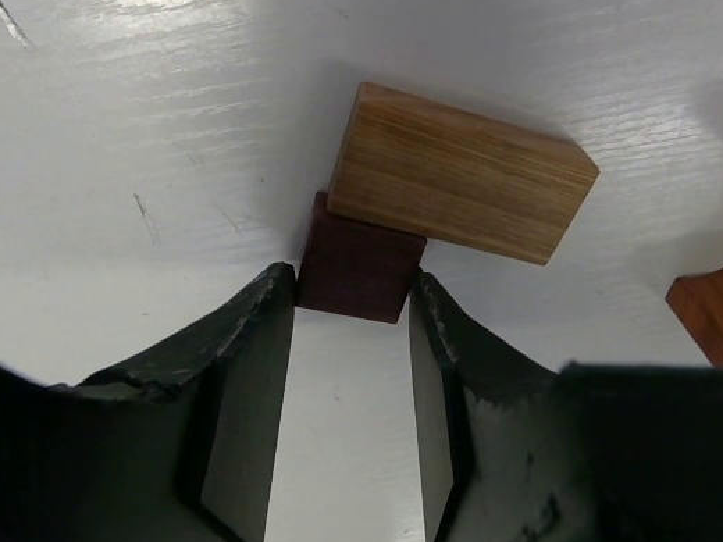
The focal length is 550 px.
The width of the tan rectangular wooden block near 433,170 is 3.1 centimeters.
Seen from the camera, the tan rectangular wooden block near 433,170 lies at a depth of 12.7 centimeters.
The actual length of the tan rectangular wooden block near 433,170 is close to 5.9 centimeters.
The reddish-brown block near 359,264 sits 14.3 centimeters from the camera.
